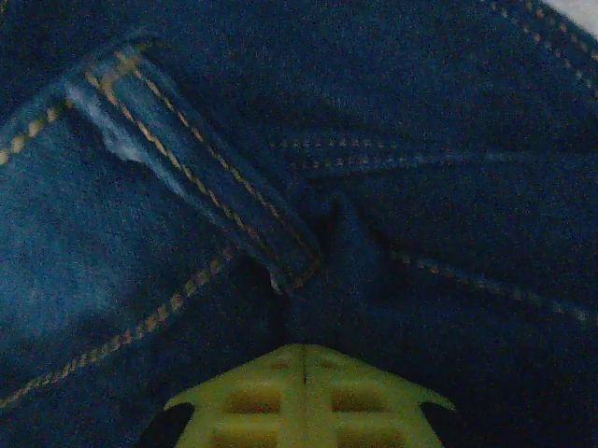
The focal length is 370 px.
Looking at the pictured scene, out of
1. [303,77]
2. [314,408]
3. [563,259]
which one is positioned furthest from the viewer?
[303,77]

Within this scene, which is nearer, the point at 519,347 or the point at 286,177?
the point at 519,347

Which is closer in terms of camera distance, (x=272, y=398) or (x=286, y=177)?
(x=272, y=398)

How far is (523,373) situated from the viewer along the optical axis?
0.080m

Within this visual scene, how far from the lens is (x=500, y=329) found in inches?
3.21

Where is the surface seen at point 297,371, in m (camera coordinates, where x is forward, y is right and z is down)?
(0.075, -0.001, 0.029)

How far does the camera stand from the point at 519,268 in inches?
3.39

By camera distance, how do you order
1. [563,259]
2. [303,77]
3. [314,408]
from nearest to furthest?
[314,408]
[563,259]
[303,77]

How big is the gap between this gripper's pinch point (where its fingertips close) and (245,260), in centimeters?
3.2

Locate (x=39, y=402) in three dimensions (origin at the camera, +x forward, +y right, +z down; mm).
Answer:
(114, -82, 55)

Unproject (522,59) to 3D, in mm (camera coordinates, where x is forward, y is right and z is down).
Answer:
(96, 59, -45)

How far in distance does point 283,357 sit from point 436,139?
0.069 m

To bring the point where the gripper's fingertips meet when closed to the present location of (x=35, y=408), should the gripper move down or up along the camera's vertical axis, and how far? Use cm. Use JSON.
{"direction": "down", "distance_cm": 2.2}

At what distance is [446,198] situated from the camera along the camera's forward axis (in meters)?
0.095

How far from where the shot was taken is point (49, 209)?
0.387 ft

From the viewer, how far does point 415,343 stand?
0.083 m

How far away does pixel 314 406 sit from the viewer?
6.2 cm

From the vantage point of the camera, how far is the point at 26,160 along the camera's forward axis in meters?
0.117

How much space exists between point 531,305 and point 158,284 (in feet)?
0.325

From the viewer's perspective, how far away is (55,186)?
0.118 meters

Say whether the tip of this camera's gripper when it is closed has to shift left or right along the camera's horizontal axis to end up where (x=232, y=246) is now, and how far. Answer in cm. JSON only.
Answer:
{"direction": "left", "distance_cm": 2.1}

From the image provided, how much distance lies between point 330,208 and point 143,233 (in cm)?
5.7

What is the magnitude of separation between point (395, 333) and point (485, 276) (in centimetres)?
2.6

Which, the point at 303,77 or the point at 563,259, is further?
the point at 303,77

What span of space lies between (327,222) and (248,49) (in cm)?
5.9

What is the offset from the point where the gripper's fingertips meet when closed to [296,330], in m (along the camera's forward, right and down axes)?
(0.001, -0.002, -0.008)

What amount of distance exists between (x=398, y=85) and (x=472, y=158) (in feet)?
0.094
